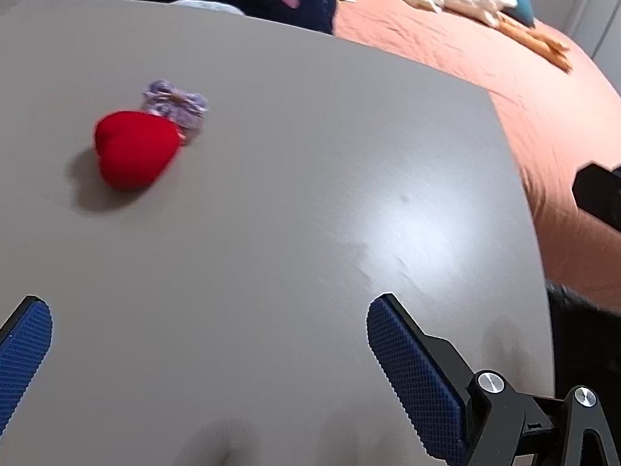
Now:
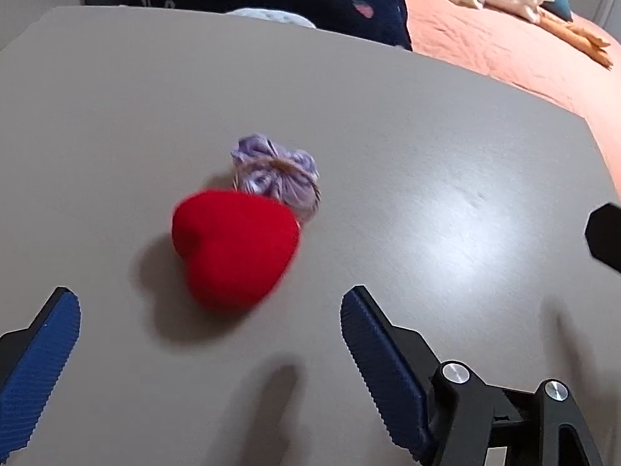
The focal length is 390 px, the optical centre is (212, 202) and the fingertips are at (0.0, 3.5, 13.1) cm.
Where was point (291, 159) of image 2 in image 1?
[185, 96]
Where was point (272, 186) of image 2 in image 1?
[168, 112]
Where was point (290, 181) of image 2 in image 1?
[182, 110]
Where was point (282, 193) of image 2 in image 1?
[175, 118]
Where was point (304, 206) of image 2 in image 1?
[191, 126]
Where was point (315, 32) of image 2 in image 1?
[244, 19]
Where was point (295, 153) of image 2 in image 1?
[190, 94]
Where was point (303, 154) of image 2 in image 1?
[197, 95]
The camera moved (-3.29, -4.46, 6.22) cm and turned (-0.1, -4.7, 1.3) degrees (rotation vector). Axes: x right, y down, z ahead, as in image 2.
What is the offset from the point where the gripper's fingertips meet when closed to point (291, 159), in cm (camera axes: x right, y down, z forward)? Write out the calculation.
Same point in image 1: (185, 96)
Lens distortion: small
Corrected for the turn = (185, 96) rotated by (0.1, 4.7, -1.3) degrees = (215, 96)
Shift in x = 215 - 291 = -76 px
Pixels from centre = 215 - 212 = 3 px
Depth = (focal length × move right - pixels from centre × move ahead) / shift = (390 × (-3.29) - 3 × 6.22) / (-76) = (-1283.1 - 18.66) / (-76) = -1301.76 / (-76) = 17.1 cm
Right of the camera = (x - centre x) × depth / focal length = (291 - 212) × 17.1 / 390 = 3.5 cm
Down from the camera = (y - centre y) × depth / focal length = (159 - 202) × 17.1 / 390 = -1.9 cm
From the fingertips = (right, down, depth) - fingertips = (3.5, -1.9, 17.1) - (0.0, 3.5, 13.1) = (3.5, -5.4, 4.0) cm
Between the fingers? no
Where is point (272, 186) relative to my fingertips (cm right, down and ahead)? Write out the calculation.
Same point in image 1: (168, 112)
Lens distortion: small
Corrected for the turn = (168, 112) rotated by (0.1, 4.7, -1.3) degrees = (198, 112)
Shift in x = 198 - 272 = -74 px
Pixels from centre = 198 - 212 = -14 px
Depth = (focal length × move right - pixels from centre × move ahead) / shift = (390 × (-3.29) - (-14) × 6.22) / (-74) = (-1283.1 - (-87.08)) / (-74) = -1196.02 / (-74) = 16.2 cm
Right of the camera = (x - centre x) × depth / focal length = (272 - 212) × 16.2 / 390 = 2.5 cm
Down from the camera = (y - centre y) × depth / focal length = (186 - 202) × 16.2 / 390 = -0.7 cm
From the fingertips = (right, down, depth) - fingertips = (2.5, -0.7, 16.2) - (0.0, 3.5, 13.1) = (2.5, -4.2, 3.1) cm
Between the fingers? no
